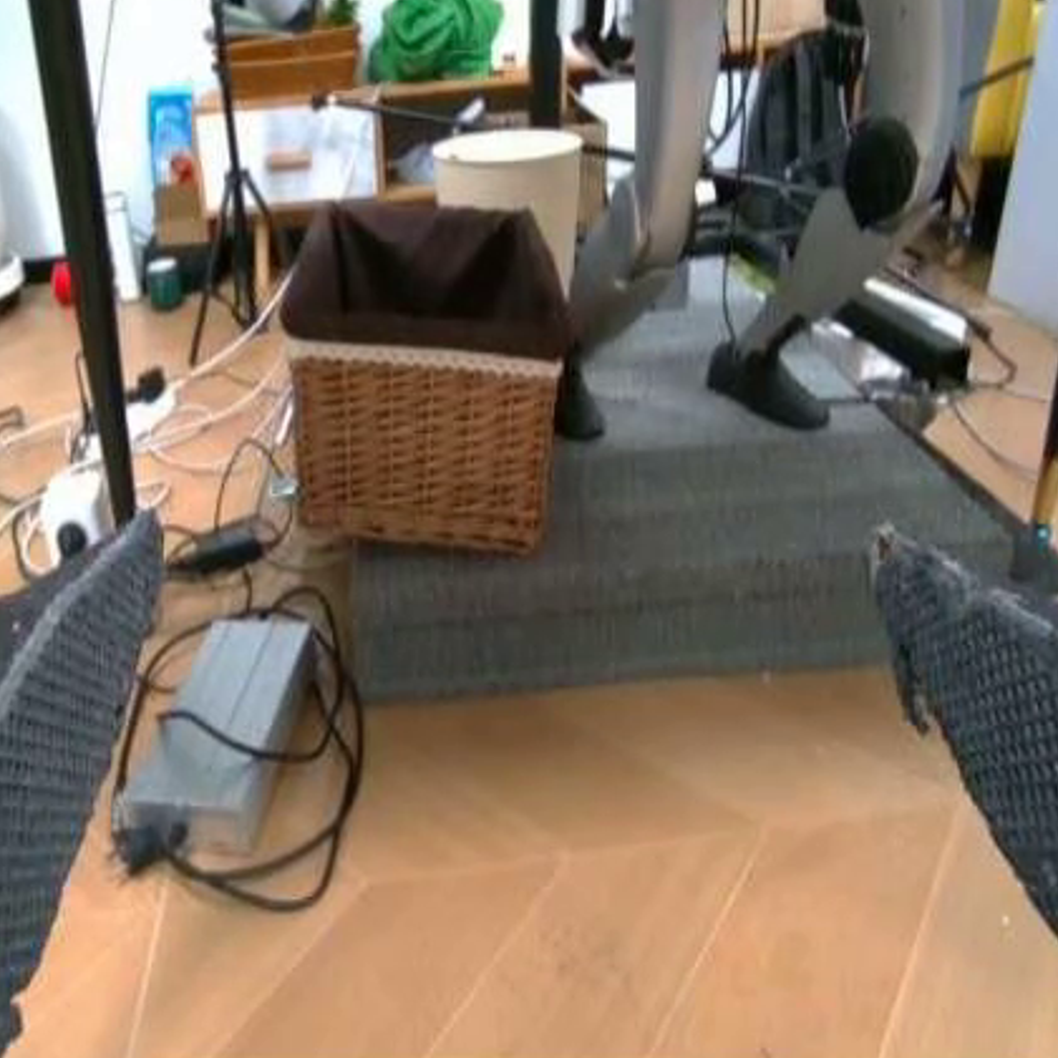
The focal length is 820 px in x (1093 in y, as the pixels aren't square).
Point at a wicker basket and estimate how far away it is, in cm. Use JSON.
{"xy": [424, 442], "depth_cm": 93.9}
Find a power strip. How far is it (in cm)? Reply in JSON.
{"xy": [207, 789], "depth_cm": 85.0}
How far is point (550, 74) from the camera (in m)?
1.73
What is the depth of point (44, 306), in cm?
238.5
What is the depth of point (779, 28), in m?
2.26
